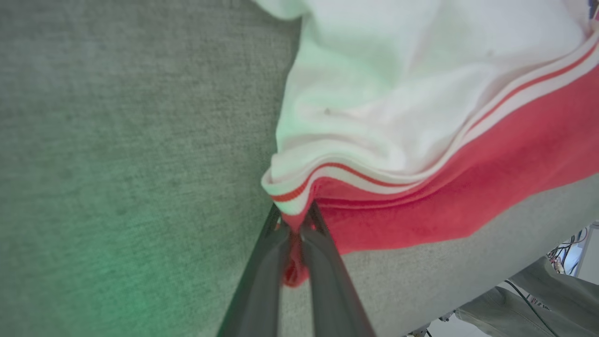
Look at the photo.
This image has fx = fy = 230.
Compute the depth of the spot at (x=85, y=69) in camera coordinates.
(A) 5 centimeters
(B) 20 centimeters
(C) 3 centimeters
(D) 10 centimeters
(A)
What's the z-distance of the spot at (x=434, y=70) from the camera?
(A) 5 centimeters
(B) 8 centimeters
(B)
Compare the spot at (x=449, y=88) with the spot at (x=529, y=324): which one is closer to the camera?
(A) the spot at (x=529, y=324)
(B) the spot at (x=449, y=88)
(B)
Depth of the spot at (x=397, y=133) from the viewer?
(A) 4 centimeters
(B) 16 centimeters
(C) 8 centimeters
(C)
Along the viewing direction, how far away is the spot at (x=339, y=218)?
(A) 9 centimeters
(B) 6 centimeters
(A)
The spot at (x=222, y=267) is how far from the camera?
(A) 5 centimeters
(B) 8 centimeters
(B)
